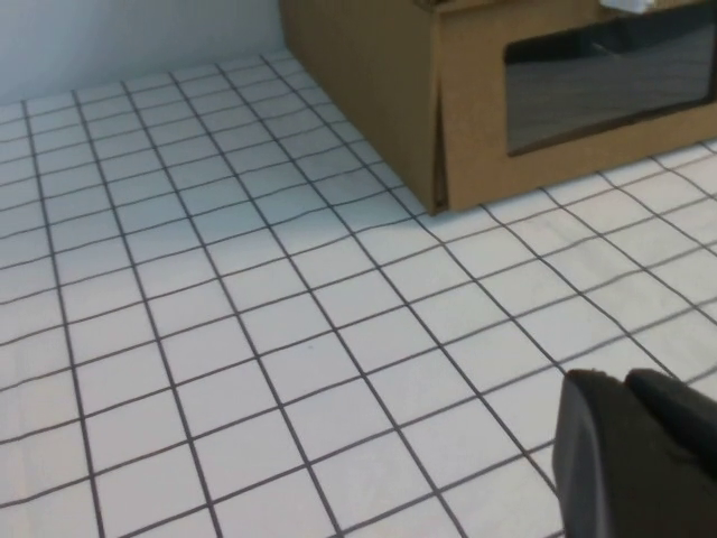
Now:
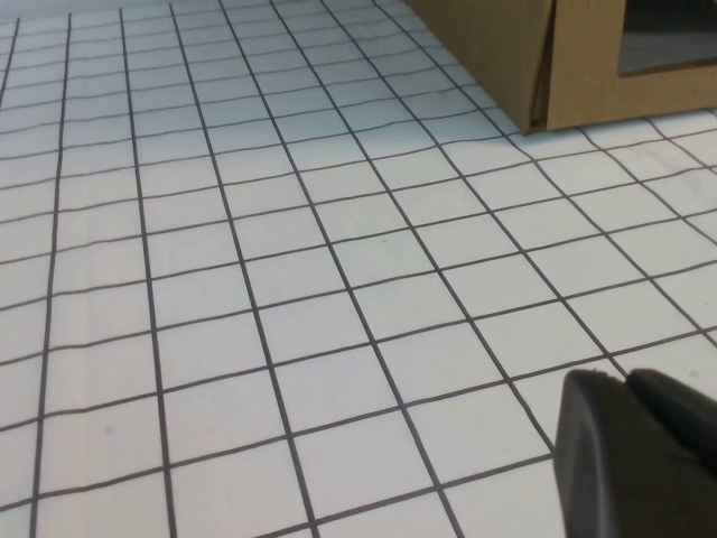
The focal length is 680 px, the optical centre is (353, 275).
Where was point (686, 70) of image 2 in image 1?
[571, 142]
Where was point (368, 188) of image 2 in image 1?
[290, 289]
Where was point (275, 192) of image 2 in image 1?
[199, 302]
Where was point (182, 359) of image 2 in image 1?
[124, 506]
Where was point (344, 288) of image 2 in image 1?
[276, 405]
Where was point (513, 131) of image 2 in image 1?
[421, 211]
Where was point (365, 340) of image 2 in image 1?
[301, 461]
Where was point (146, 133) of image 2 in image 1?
[64, 247]
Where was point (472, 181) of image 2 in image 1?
[387, 271]
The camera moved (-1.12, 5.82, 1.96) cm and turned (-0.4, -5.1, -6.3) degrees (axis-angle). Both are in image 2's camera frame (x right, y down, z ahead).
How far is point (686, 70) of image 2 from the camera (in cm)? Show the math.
In image 1: (571, 142)
Lens distortion: small
Without the rotation = (571, 142) rotated by (0.4, 5.1, 6.3) degrees = (654, 161)
Disparity in y = 161 − 70 = 91 px
Pixels from centre = 161 − 275 = -114 px
Depth = (focal length × move down − pixels from centre × move ahead) / disparity = (680 × 5.82 − (-114) × 1.96) / 91 = (3957.6 − (-223.44)) / 91 = 4181.04 / 91 = 45.9 cm
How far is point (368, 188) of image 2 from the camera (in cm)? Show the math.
In image 1: (290, 289)
Lens distortion: small
Without the rotation = (290, 289) rotated by (0.4, 5.1, 6.3) degrees = (350, 281)
Disparity in y = 281 − 188 = 93 px
Pixels from centre = 281 − 275 = 6 px
Depth = (focal length × move down − pixels from centre × move ahead) / disparity = (680 × 5.82 − 6 × 1.96) / 93 = (3957.6 − 11.76) / 93 = 3945.84 / 93 = 42.4 cm
